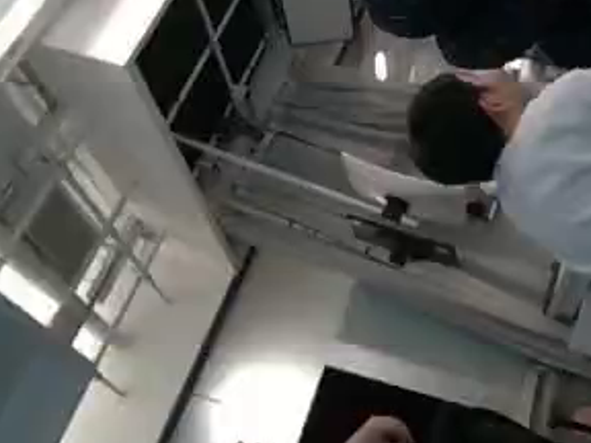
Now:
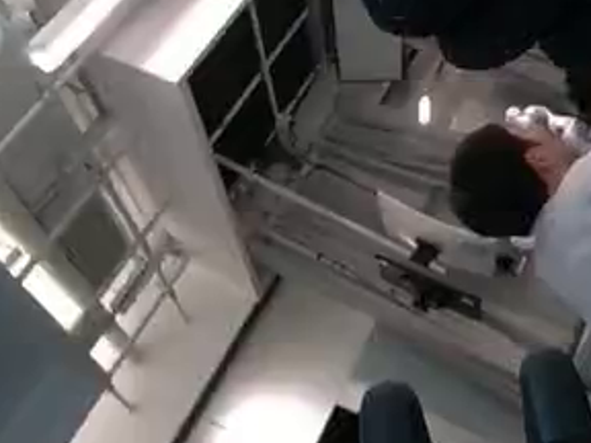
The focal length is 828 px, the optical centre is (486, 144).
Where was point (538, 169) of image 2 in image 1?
[493, 113]
